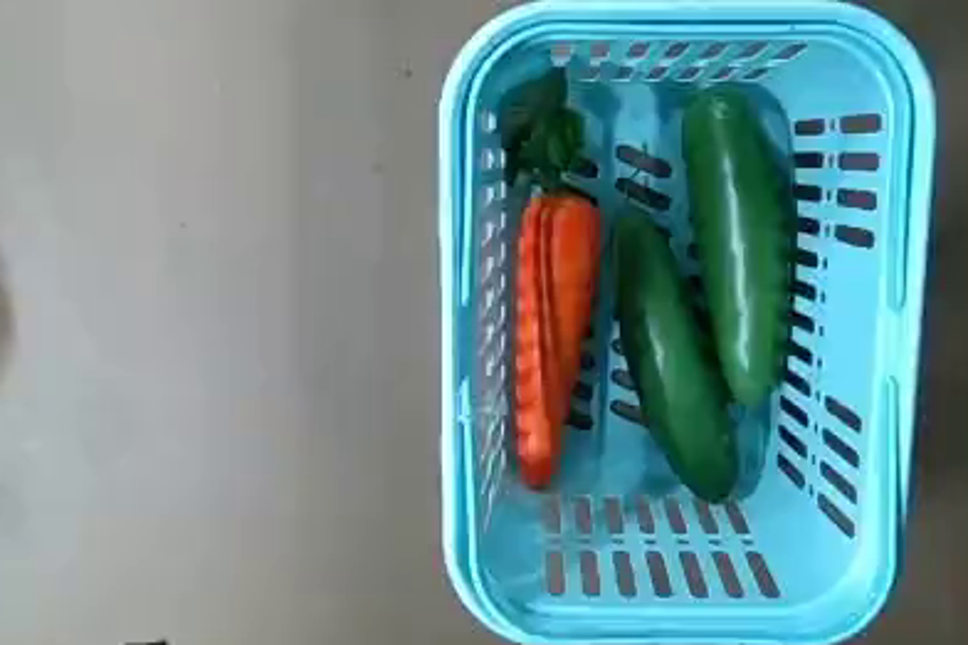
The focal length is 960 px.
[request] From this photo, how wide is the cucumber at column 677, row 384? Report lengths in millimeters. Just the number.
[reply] 41
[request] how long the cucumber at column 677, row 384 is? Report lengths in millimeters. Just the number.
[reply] 164
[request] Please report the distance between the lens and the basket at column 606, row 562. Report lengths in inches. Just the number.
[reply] 18.8
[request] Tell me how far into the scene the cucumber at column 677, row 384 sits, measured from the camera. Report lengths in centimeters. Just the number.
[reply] 49.1
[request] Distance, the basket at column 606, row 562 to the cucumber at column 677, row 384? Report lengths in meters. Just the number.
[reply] 0.097
